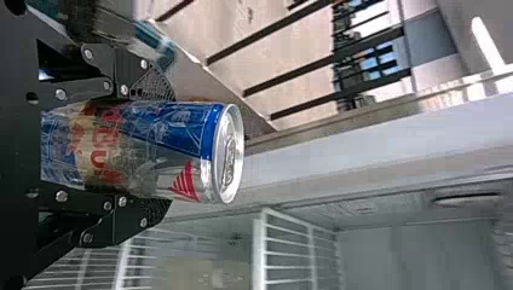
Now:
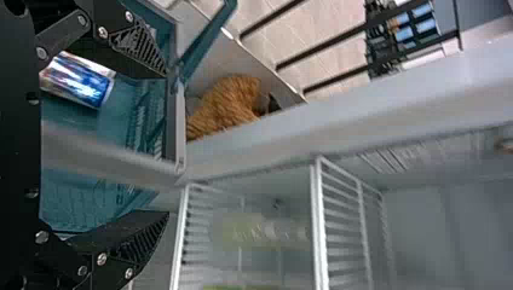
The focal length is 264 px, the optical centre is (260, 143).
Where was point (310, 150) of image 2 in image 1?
[258, 201]
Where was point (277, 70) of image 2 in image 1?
[245, 96]
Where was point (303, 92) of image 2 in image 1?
[270, 118]
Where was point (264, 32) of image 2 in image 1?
[232, 57]
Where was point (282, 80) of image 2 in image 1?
[249, 106]
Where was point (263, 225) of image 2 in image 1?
[211, 272]
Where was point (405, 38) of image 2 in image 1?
[370, 67]
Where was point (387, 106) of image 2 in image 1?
[326, 170]
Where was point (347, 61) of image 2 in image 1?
[315, 86]
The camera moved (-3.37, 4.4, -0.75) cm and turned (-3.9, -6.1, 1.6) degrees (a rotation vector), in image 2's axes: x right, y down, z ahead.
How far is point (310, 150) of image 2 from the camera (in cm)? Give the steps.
Match in image 1: (258, 201)
Lens distortion: small
With the camera's turn undone = (258, 201) rotated by (3.9, 6.1, -1.6) degrees = (287, 182)
Disparity in y = 182 - 150 = 32 px
Pixels from centre = 182 - 143 = 39 px
Depth = (focal length × move down - pixels from centre × move ahead) / disparity = (264 × 4.4 - 39 × (-0.75)) / 32 = (1161.6 - (-29.25)) / 32 = 1190.85 / 32 = 37.2 cm
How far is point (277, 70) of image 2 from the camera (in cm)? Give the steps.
Match in image 1: (245, 96)
Lens distortion: small
With the camera's turn undone = (245, 96) rotated by (3.9, 6.1, -1.6) degrees = (272, 77)
Disparity in y = 77 - 70 = 7 px, too small to triangulate
Depth ≈ 143.8 cm
